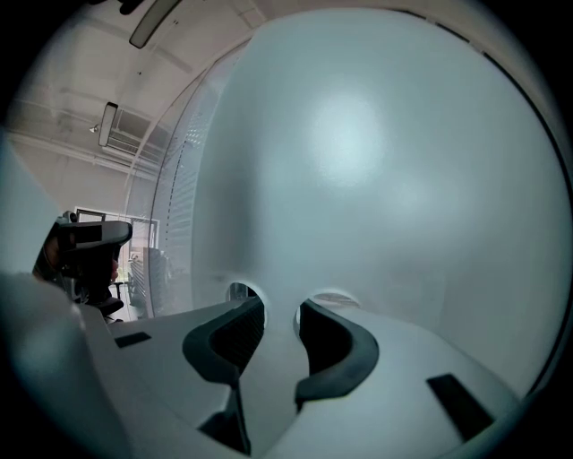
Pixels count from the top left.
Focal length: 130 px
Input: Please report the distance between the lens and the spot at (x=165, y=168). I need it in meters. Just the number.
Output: 0.393
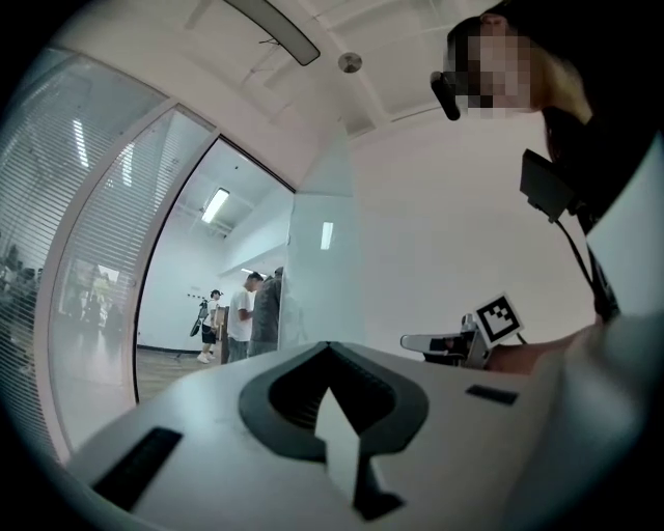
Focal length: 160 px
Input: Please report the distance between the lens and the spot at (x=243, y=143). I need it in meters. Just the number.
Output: 0.998
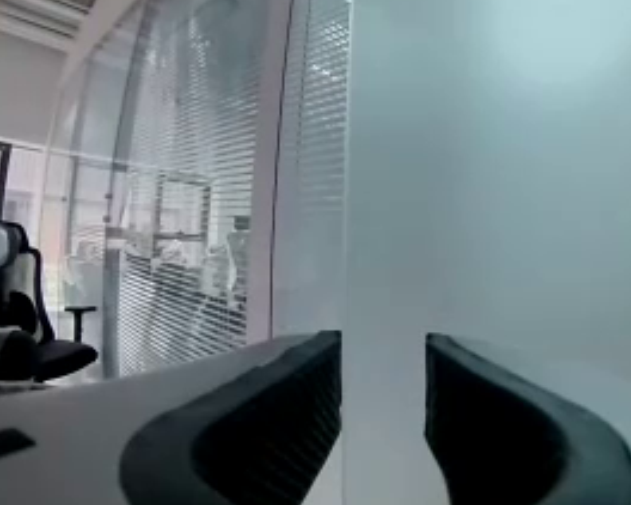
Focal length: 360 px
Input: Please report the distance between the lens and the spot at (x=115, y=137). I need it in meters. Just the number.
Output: 1.707
